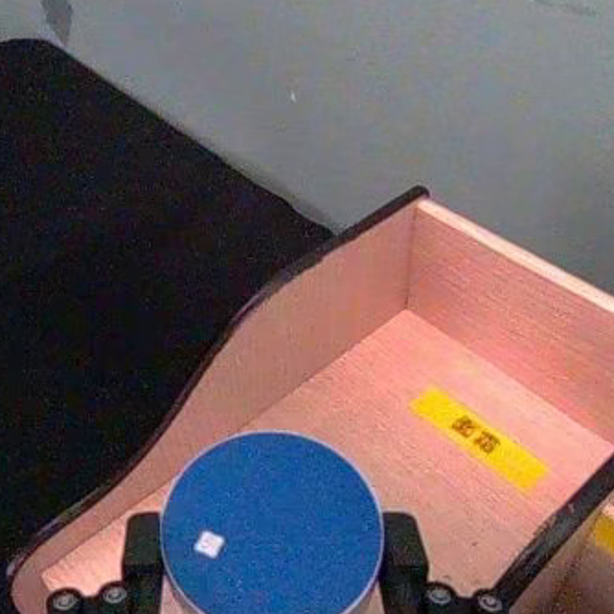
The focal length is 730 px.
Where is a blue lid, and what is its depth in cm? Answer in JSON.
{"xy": [269, 532], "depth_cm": 15.2}
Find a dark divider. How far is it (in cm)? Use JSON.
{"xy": [602, 484], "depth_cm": 18.0}
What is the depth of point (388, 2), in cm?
33.7
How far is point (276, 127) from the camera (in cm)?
47.0
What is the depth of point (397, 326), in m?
0.290
